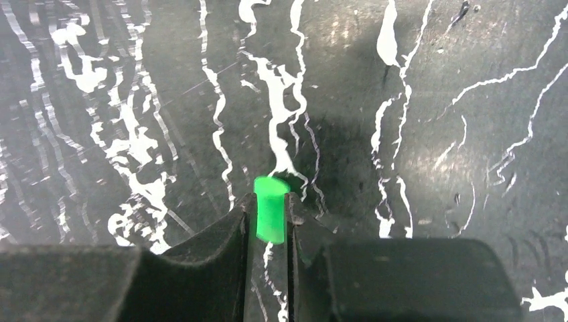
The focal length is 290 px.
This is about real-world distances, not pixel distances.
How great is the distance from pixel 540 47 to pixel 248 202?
0.136m

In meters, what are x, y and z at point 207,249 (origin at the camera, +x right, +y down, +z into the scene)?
(-0.020, 0.022, 0.075)

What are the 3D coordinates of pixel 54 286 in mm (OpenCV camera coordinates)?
(-25, 13, 31)

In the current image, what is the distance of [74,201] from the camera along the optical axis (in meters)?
0.229

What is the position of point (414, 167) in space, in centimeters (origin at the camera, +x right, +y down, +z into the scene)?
(6.6, 0.2, 14.7)

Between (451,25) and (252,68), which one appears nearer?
(451,25)

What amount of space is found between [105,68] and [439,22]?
18.5cm

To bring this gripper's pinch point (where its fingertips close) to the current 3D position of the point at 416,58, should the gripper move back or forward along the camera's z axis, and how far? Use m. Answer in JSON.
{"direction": "back", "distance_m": 0.019}

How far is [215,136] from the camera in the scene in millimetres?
173

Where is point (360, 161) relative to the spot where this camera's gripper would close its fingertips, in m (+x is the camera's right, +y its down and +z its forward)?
(0.048, -0.019, 0.005)

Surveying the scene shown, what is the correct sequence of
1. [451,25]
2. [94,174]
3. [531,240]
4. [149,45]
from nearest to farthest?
[451,25] → [531,240] → [149,45] → [94,174]

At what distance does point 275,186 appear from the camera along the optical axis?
0.164 m

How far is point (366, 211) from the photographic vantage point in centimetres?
16.3

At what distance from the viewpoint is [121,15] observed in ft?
0.535

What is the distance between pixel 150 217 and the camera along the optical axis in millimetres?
211

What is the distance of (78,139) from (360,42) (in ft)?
0.652

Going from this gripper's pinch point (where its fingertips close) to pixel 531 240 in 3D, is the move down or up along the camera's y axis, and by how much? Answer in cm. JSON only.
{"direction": "down", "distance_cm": 2.1}

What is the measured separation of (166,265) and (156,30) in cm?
16.3

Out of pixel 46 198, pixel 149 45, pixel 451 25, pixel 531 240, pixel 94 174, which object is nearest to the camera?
pixel 451 25

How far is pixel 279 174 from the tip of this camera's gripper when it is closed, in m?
0.024

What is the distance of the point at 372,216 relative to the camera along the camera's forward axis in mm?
162

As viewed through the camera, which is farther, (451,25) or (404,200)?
(404,200)

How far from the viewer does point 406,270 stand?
0.107ft

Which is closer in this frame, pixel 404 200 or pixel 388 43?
pixel 388 43

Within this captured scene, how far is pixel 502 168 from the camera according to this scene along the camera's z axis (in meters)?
0.136

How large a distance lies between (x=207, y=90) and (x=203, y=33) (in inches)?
1.18

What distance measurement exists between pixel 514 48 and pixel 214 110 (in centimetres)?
14.5
